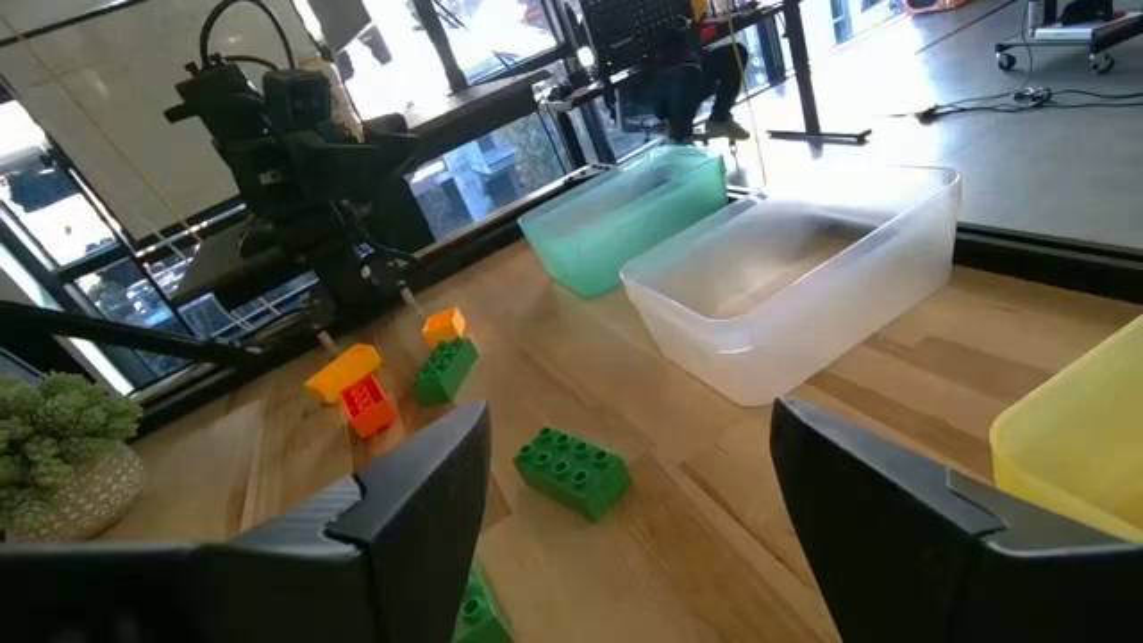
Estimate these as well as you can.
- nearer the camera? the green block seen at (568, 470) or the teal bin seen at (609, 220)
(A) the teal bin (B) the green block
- (B) the green block
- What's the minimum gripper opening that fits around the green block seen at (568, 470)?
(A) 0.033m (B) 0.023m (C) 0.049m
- (A) 0.033m
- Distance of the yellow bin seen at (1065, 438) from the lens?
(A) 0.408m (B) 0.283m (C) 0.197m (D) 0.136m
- (C) 0.197m
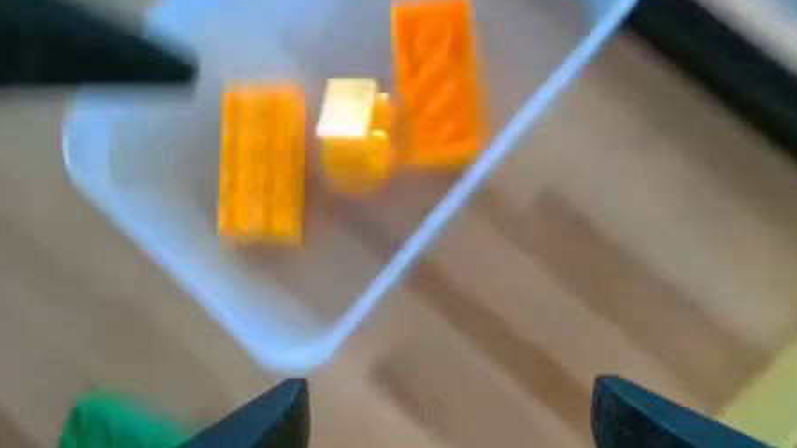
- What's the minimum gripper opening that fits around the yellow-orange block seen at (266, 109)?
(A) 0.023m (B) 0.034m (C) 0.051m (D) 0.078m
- (B) 0.034m
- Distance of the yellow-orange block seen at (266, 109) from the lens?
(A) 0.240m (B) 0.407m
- (A) 0.240m
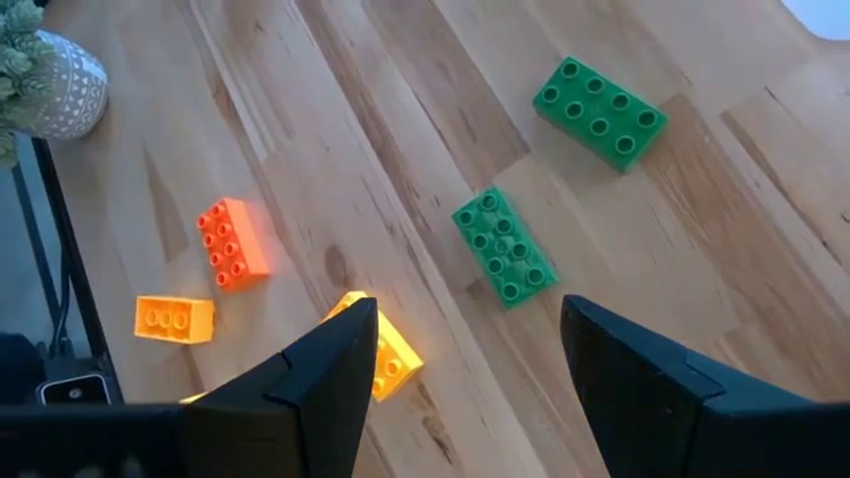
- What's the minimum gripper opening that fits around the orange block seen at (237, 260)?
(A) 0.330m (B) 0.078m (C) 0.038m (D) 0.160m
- (C) 0.038m
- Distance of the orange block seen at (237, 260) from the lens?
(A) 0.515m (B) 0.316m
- (B) 0.316m
